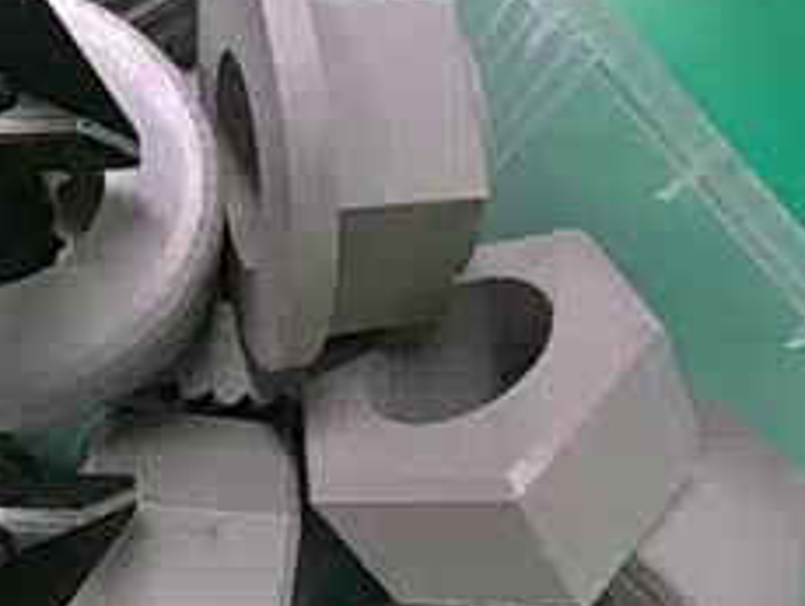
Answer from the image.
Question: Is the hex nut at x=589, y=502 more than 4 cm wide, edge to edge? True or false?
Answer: True.

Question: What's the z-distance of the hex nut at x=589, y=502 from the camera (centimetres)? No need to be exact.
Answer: 16 cm.

